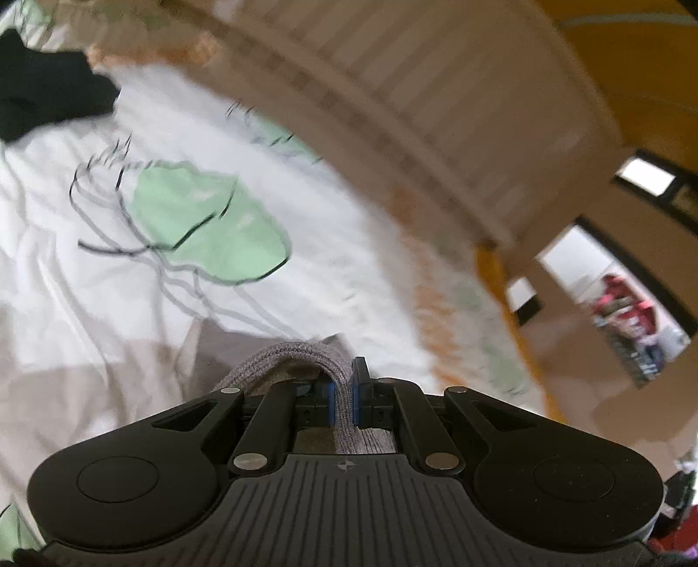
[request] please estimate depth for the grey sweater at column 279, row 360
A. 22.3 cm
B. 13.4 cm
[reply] B
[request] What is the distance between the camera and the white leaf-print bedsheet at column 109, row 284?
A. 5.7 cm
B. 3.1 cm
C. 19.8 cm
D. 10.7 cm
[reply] C
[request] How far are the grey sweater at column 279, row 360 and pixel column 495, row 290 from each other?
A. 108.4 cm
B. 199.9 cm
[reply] A
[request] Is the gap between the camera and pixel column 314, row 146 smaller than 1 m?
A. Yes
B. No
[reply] A
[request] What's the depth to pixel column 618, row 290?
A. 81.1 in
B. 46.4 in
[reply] B
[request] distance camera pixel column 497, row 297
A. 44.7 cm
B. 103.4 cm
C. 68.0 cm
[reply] B
